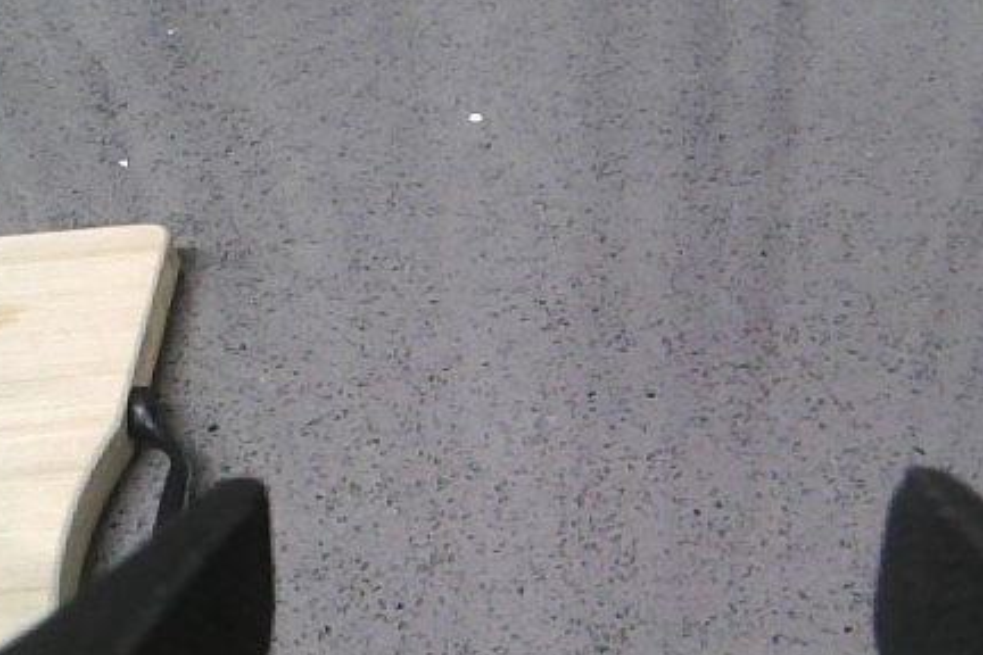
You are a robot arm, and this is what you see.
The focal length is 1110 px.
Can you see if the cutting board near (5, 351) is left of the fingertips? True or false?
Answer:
true
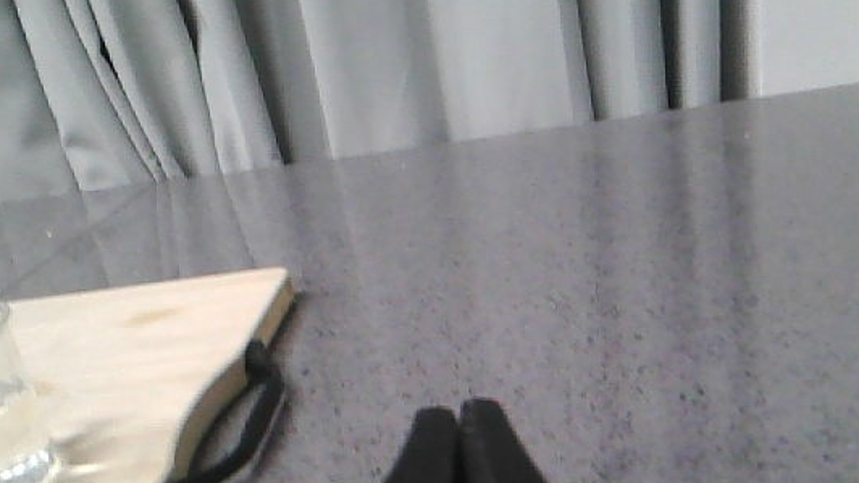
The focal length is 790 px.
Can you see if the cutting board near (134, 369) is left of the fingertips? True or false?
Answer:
true
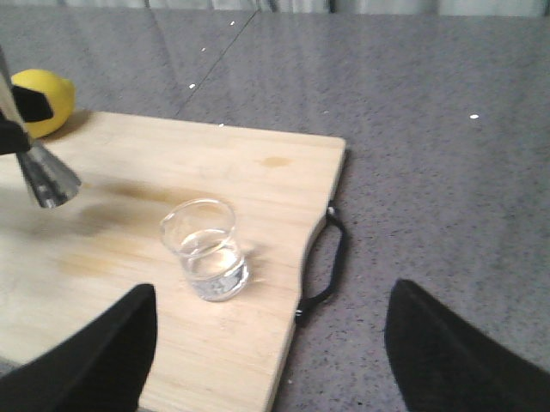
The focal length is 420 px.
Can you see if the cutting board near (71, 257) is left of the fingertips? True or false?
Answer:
true
